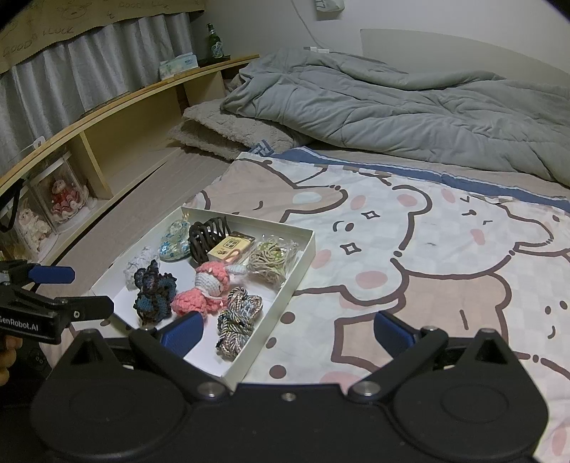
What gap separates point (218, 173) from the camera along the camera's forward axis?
2.537 ft

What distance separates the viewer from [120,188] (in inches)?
29.35

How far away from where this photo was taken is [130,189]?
76.6 centimetres

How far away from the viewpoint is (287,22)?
0.974 m

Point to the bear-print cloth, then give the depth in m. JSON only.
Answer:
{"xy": [445, 249], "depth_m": 0.402}

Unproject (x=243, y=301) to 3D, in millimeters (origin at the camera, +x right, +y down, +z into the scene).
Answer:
(-62, 70, 341)

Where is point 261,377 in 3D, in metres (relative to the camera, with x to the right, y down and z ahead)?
(-0.036, 0.158, 0.296)

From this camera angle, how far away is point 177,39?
0.984 metres

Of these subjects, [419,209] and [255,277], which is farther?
[419,209]

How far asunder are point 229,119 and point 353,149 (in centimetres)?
40.8

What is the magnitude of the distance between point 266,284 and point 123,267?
283 millimetres

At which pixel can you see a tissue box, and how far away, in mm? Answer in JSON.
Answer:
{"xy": [179, 66], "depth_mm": 888}

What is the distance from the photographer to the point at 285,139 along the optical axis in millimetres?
807

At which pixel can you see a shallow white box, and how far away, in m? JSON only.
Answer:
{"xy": [267, 228], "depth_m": 0.465}

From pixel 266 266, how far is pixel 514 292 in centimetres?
40.0

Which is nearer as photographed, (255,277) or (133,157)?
(255,277)

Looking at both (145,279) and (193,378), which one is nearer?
(193,378)

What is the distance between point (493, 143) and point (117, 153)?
1.335m

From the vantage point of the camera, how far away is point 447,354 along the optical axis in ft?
0.247

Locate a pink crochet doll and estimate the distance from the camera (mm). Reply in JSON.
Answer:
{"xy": [199, 298], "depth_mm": 347}

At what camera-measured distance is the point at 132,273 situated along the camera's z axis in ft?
1.351
